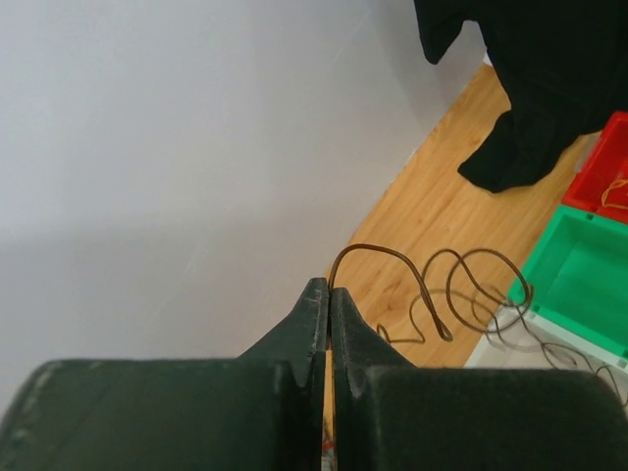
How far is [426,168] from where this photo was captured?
2.276ft

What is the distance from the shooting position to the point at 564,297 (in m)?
0.485

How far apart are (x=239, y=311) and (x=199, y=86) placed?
1.184 feet

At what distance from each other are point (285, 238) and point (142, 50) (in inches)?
12.93

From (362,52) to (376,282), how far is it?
0.342m

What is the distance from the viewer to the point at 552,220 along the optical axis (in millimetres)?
454

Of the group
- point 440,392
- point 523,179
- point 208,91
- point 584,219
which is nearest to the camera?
point 440,392

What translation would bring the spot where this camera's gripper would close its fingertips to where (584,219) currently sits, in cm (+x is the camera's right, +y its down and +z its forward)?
(28.0, -3.7, 28.4)

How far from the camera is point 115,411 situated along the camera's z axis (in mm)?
32

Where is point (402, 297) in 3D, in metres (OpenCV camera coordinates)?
(0.134, 0.094, 0.634)

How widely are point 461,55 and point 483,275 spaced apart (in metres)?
0.359

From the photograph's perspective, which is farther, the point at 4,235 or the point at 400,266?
the point at 400,266

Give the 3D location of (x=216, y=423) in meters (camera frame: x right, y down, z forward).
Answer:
(-0.007, 0.014, 0.031)

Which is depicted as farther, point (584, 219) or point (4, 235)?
point (4, 235)

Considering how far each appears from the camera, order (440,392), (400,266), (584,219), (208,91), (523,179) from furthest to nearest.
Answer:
(400,266) → (523,179) → (208,91) → (584,219) → (440,392)

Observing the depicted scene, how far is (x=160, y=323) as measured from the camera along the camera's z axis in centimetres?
63.6

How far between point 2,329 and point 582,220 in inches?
26.89

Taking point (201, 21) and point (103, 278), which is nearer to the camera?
point (201, 21)

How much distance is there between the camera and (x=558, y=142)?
52.1 cm

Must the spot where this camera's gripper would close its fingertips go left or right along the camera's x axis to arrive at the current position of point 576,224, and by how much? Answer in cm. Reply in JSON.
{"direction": "right", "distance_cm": 28.4}

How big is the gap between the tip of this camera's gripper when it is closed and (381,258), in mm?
549

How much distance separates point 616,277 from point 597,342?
117 millimetres

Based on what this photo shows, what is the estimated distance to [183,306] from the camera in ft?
2.106

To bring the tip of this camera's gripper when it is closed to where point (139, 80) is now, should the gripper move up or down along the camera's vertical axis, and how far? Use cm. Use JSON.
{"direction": "up", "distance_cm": 18.8}

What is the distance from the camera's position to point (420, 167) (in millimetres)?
703

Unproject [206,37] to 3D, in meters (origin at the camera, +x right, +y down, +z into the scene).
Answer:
(-0.119, -0.221, 0.478)

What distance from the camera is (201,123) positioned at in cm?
52.3
